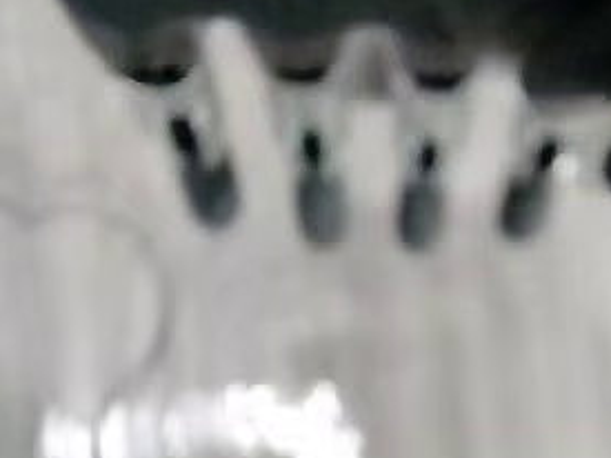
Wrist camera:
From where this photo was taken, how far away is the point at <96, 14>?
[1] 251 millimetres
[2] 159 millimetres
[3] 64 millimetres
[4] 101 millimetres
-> 4
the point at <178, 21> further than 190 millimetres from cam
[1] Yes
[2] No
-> 2
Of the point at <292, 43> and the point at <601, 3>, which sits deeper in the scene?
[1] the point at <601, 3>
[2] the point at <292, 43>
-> 2
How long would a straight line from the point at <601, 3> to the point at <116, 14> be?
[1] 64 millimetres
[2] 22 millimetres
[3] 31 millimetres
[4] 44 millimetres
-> 1
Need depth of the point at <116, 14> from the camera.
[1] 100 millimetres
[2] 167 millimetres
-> 1
